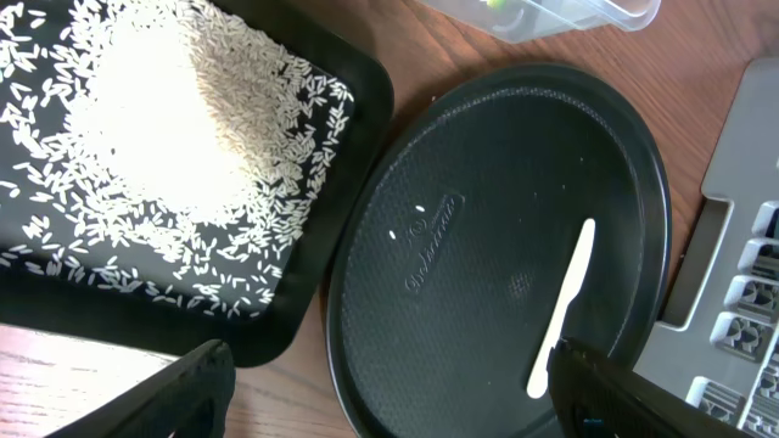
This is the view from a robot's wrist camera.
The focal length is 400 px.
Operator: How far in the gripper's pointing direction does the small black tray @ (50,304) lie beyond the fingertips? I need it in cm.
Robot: Around 8.8 cm.
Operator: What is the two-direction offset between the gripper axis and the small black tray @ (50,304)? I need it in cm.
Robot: 17.3 cm to the left, 5.4 cm down.
